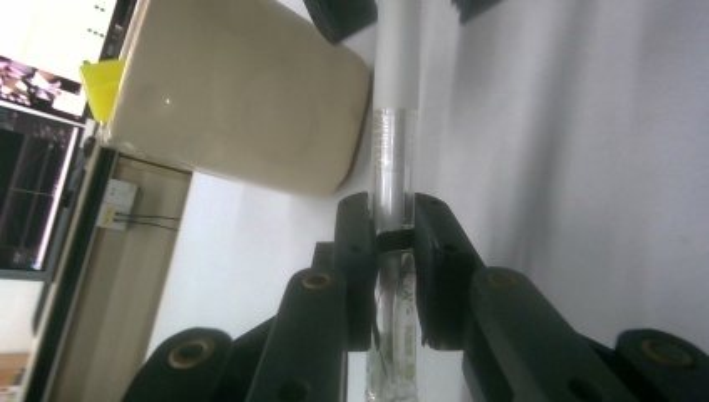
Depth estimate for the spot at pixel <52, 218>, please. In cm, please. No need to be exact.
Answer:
161
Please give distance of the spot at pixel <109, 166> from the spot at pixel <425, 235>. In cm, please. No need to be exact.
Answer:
141
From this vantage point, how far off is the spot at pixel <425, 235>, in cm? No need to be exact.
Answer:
8
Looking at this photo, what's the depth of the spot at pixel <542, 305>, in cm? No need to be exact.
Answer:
6
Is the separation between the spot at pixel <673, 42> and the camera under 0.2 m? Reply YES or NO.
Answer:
YES
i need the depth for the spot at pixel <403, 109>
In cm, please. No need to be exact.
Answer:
9
